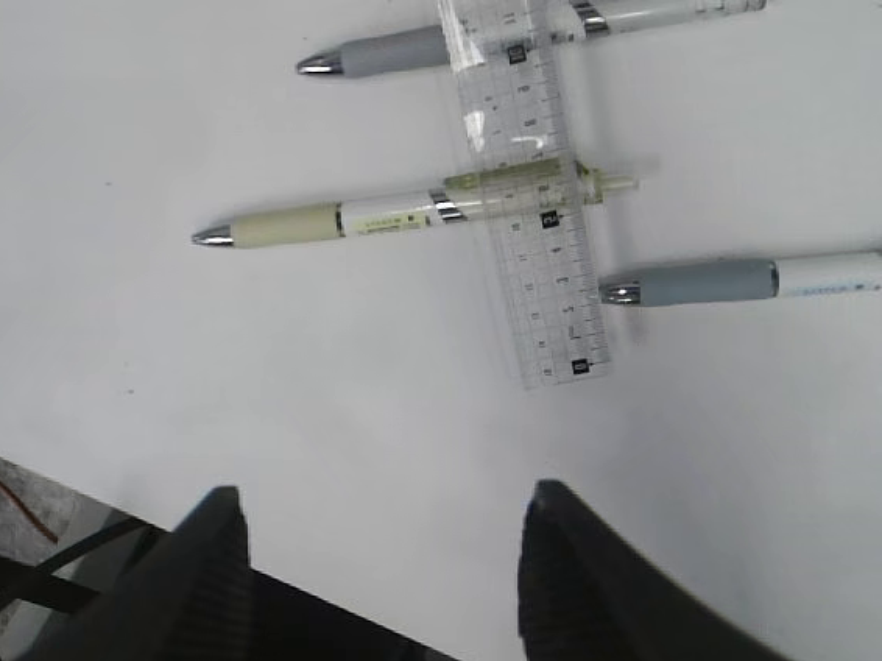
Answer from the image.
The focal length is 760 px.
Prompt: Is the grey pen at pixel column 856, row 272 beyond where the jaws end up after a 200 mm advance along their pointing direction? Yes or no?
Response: No.

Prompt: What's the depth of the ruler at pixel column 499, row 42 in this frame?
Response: 232 mm.

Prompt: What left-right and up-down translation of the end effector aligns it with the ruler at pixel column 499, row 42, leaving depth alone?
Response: Right: 39 mm / up: 60 mm.

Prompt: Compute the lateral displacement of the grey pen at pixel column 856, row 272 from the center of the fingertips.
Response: Right: 146 mm.

